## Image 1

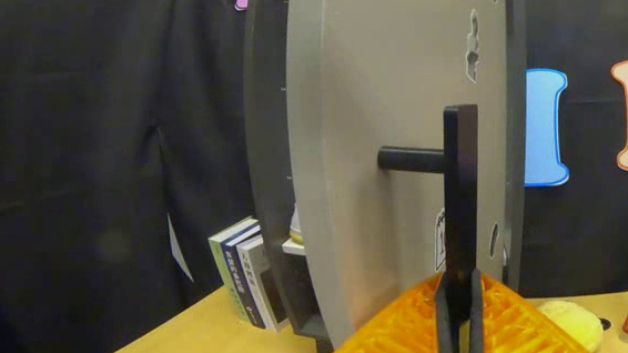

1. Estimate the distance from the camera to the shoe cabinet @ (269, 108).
Depth: 56.6 cm.
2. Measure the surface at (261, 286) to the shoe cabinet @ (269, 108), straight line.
Approximately 43.8 cm.
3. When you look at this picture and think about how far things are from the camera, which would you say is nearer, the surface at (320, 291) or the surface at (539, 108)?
Closer: the surface at (320, 291)
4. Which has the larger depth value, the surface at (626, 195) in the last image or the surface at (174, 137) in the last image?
Looks like the surface at (174, 137) in the last image.
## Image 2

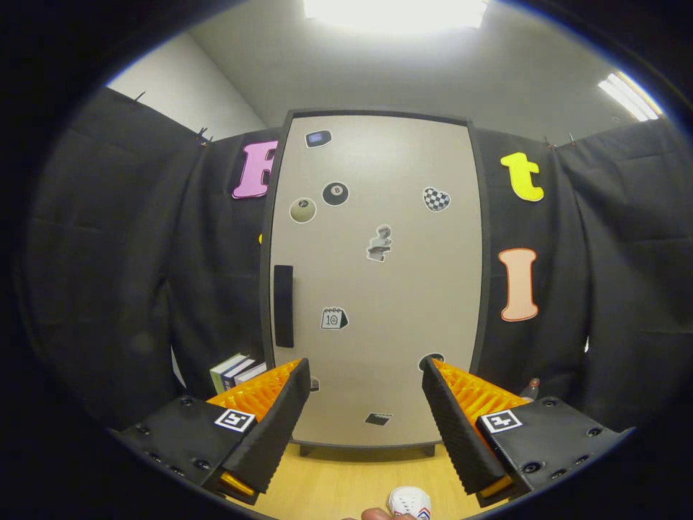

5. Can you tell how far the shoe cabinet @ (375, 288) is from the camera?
About 36.5 cm.
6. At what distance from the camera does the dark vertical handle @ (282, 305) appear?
37.1 cm or so.
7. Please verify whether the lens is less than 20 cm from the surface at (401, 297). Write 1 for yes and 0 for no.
0
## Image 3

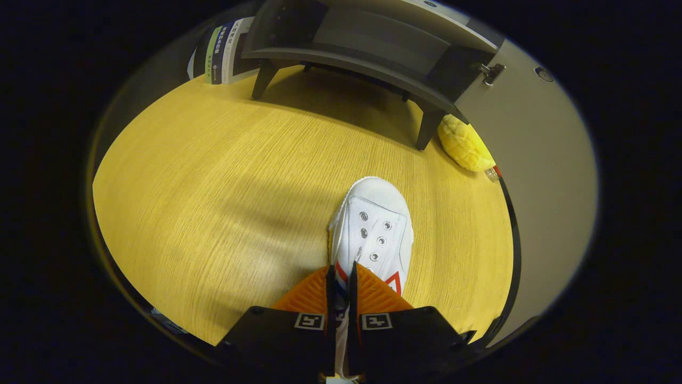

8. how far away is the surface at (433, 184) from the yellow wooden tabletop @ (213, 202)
Best guess: 30.9 cm.
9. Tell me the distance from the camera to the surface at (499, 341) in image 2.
68.6 cm or so.
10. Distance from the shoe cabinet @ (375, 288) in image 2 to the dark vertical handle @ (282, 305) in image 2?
approx 15.3 cm
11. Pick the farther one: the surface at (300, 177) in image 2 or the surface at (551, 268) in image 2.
The surface at (551, 268) in image 2, it's more distant.
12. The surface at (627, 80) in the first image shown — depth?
Roughly 55.0 cm.
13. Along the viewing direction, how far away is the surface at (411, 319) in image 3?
6.1 cm from the camera.
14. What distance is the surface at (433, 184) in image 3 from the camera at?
Somewhere near 25.8 cm.
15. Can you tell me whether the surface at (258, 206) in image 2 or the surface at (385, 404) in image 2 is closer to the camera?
the surface at (385, 404) in image 2
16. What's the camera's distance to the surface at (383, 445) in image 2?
The depth is 36.0 cm.
